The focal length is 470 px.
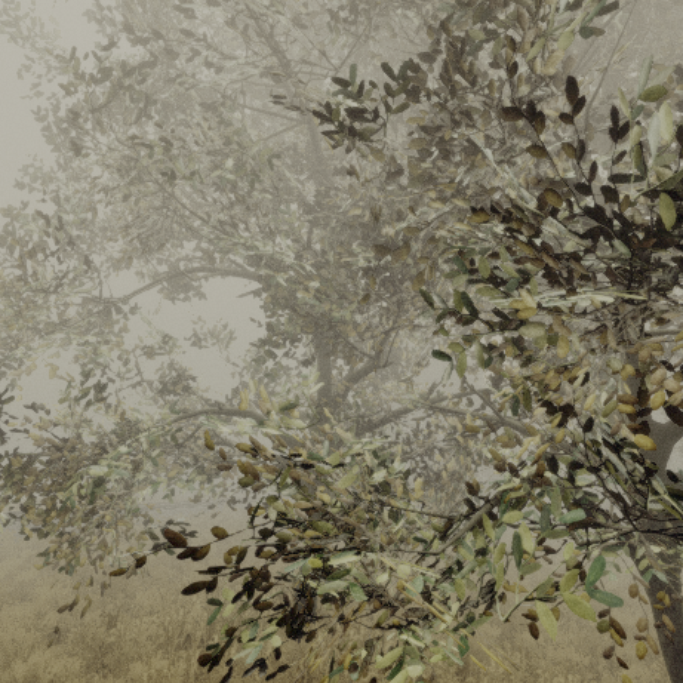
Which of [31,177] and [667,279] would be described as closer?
[667,279]

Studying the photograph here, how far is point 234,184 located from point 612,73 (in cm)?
672

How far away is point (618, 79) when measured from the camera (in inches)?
327

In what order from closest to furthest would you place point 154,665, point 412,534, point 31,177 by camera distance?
point 412,534 < point 154,665 < point 31,177

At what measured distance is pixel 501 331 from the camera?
3.16m

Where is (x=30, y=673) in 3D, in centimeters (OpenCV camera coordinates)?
(-410, 432, 645)

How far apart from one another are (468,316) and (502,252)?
18.5 inches

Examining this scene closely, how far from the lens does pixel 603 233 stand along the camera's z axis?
2.82 metres

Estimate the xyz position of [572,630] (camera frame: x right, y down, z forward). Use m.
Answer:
(4.15, 5.16, 9.25)

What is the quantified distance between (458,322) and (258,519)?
1155 inches

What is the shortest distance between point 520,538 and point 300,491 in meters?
1.72

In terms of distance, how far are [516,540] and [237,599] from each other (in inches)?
72.7

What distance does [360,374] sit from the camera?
9694 mm

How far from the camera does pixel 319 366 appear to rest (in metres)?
10.7

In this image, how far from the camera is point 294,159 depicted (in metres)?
9.54

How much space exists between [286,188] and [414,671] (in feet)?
29.4

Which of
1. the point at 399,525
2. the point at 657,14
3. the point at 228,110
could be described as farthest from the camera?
the point at 657,14

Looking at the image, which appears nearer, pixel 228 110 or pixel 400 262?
pixel 400 262

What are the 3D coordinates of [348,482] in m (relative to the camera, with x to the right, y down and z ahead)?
(0.05, 1.07, 3.79)

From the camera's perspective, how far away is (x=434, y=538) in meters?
3.70

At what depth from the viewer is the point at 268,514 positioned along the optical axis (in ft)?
11.0

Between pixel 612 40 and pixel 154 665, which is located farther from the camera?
pixel 612 40
